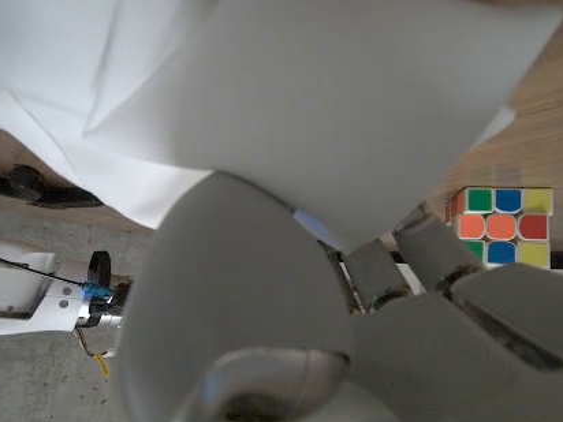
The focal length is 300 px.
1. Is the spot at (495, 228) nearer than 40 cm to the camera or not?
Yes
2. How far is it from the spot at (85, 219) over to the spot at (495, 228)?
70 cm
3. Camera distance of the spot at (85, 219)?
62 cm
